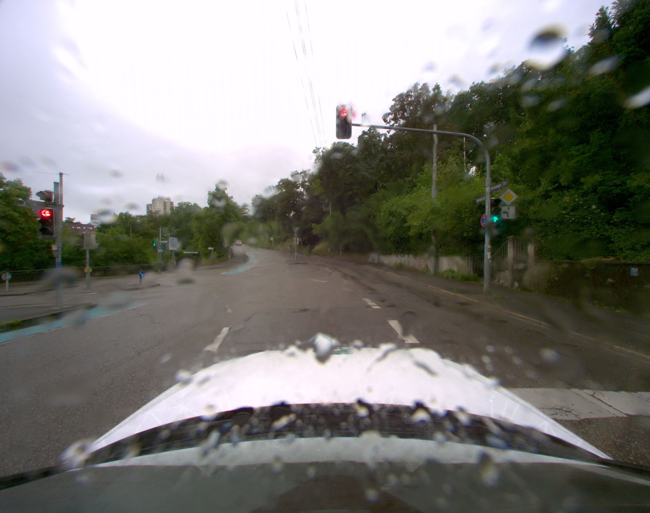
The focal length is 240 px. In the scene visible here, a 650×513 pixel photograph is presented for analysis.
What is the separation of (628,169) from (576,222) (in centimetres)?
181

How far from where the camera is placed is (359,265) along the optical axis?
81.7 feet

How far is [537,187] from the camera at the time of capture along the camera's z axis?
27.2 ft

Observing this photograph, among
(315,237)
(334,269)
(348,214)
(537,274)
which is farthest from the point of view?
(315,237)

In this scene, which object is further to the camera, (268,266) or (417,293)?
(268,266)

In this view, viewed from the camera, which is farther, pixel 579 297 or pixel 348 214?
pixel 348 214

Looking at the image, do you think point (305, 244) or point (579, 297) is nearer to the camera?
point (579, 297)

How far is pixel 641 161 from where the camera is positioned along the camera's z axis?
5.69 metres

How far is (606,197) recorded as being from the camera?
6.53m

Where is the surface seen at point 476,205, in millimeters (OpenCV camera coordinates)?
(6419, -2143, 10641)

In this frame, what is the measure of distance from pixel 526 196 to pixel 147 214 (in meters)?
92.5

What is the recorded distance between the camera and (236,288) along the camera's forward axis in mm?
11382

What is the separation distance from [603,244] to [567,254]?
772 mm

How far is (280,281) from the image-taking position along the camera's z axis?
13.7 metres

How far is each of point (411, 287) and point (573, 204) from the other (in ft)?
19.5

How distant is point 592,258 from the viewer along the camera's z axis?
6.57 m

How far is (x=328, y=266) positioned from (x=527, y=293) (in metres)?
17.0

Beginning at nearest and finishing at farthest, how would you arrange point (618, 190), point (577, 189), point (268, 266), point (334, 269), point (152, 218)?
point (618, 190) → point (577, 189) → point (334, 269) → point (268, 266) → point (152, 218)

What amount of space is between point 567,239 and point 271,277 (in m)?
13.7

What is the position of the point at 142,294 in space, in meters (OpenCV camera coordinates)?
(-8.45, 1.75, 10.97)

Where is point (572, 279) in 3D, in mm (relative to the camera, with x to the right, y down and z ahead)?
(7111, 720, 7126)

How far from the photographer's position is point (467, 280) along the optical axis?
12.1m

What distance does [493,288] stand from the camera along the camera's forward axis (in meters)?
9.52
